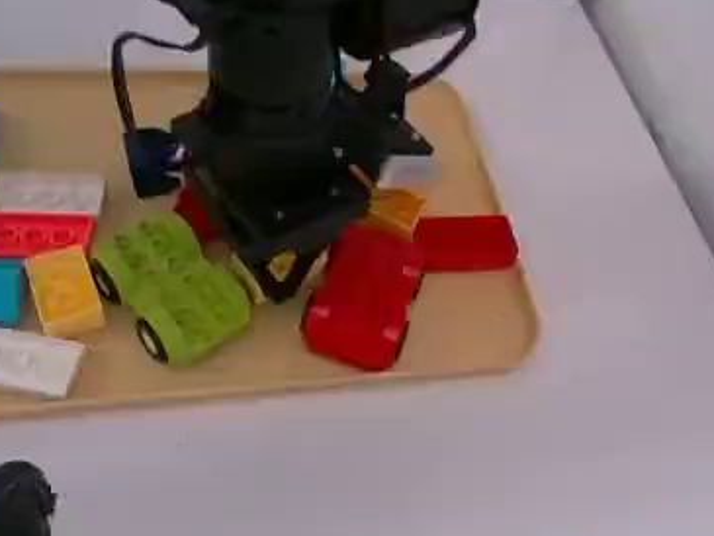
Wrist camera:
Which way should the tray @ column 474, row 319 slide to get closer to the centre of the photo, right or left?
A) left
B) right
A
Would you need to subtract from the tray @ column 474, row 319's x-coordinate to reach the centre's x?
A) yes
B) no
A
